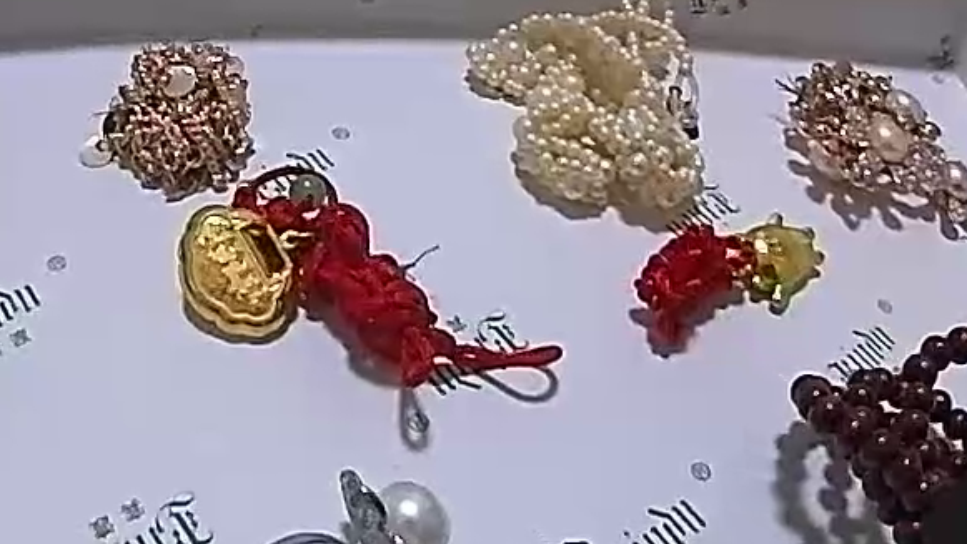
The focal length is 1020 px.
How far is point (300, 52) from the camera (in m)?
0.205
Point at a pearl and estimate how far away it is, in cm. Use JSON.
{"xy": [420, 523], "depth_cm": 13.3}
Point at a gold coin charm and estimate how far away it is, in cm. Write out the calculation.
Location: (235, 268)
Endpoints: (237, 207), (237, 340)
Size in pixels = 340 - 207 = 133 px
True size ≈ 2.1 cm
Depth = focal length × true size / size in pixels = 1020 × 2.1 / 133 = 16.1 cm
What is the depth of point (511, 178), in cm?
18.5
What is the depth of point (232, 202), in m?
0.177
